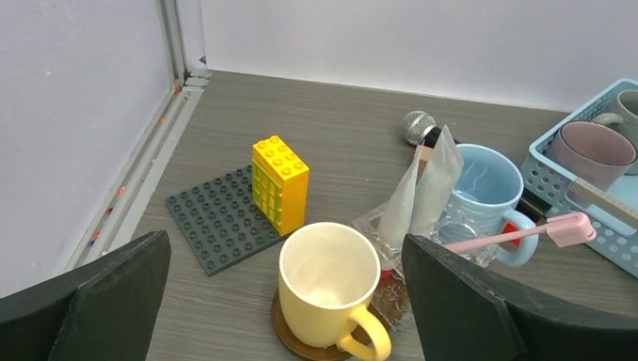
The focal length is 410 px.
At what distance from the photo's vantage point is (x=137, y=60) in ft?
1.995

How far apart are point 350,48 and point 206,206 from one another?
38.4cm

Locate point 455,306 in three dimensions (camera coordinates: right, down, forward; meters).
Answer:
(0.034, 0.032, 0.104)

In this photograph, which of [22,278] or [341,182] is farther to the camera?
[341,182]

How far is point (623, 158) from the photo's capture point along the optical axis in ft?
1.751

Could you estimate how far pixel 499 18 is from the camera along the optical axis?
65.7 cm

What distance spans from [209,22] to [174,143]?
244 mm

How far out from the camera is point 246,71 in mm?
752

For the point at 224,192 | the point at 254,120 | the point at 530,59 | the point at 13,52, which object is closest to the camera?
the point at 13,52

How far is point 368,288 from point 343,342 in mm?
59

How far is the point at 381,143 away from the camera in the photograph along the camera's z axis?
629 millimetres

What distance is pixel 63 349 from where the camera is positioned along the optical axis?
76 mm

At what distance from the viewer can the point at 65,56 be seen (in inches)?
17.32

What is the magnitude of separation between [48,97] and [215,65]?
365 mm

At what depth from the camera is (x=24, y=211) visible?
1.315 feet

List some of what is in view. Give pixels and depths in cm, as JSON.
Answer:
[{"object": "pink toothbrush", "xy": [514, 237], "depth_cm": 34.7}]

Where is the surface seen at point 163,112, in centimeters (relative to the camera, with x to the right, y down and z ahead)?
(-27.0, -11.8, 68.9)

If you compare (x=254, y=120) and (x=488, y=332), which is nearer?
(x=488, y=332)
